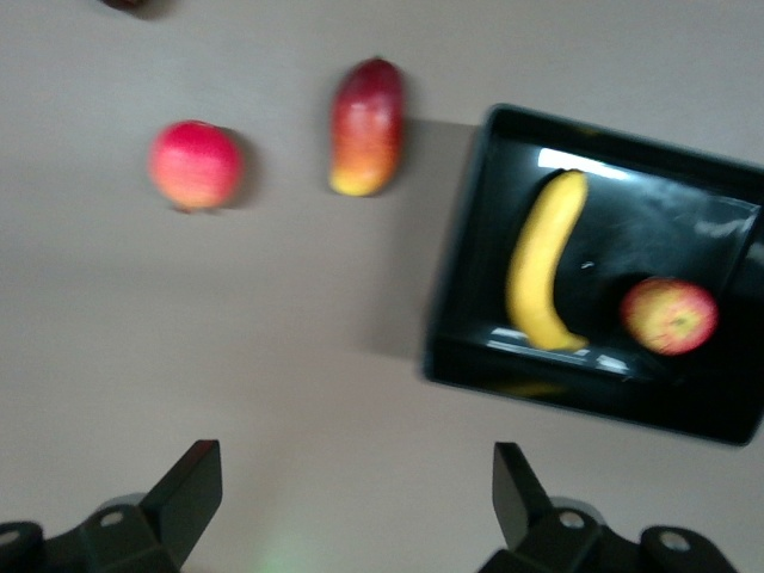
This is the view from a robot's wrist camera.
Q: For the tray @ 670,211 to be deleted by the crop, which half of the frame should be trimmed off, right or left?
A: right
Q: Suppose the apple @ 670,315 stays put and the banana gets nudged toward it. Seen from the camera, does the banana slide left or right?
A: right
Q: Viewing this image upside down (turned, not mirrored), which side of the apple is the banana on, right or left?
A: right
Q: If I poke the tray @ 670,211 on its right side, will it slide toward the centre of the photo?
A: yes
